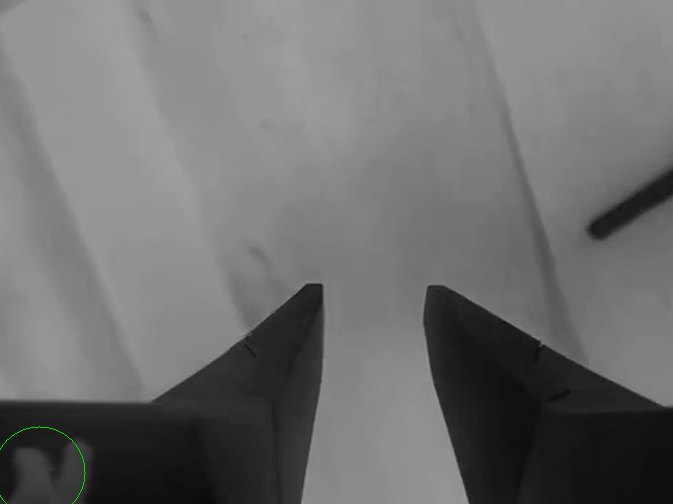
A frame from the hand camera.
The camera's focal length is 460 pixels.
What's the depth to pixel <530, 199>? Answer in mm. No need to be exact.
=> 124 mm
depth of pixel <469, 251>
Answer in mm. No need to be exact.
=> 129 mm
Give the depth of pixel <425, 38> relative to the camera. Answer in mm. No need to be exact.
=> 121 mm
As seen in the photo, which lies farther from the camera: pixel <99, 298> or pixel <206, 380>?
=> pixel <99, 298>
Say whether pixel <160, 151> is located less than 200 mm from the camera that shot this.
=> yes
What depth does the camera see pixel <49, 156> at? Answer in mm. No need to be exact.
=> 142 mm
